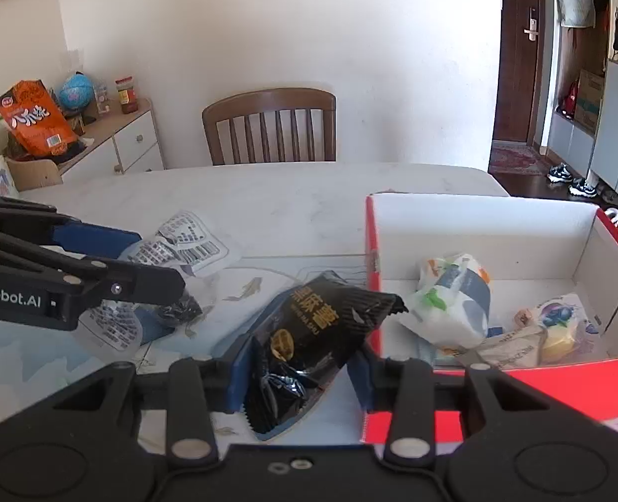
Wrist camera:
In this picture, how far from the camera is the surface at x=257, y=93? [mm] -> 1152 mm
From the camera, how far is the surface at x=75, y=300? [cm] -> 11.0 cm
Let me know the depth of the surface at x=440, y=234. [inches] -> 14.8 in
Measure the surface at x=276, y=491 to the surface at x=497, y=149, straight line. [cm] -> 313.4 cm
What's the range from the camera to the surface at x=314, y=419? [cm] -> 28.6 cm
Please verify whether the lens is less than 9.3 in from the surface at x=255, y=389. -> Yep
